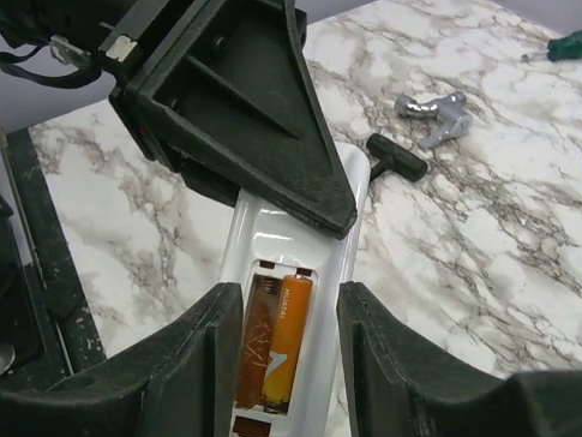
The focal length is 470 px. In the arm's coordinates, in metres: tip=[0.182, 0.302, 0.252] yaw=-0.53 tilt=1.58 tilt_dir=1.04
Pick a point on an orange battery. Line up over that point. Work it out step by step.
Orange battery: at (297, 288)
Spot straight below the gripper: (294, 321)
Gap right in the picture ≈ 0.001 m
Gap up in the picture ≈ 0.010 m
Picture right, in the arm's axes = (cos(yaw), sin(yaw)) = (cos(-0.53), sin(-0.53)) = (0.863, -0.506)
Picture up, in the arm's axes = (-sin(yaw), cos(yaw)) = (0.506, 0.863)
Move = gap right · picture right + gap up · picture up = 0.001 · (0.863, -0.506) + 0.010 · (0.506, 0.863) = (0.006, 0.008) m
Target = tip + move = (0.182, 0.302) + (0.006, 0.008) = (0.188, 0.310) m
Length of the move = √(0.006² + 0.008²) = 0.010 m
Lined up before moving (within 0.02 m)? 0.010 < 0.02, so yes
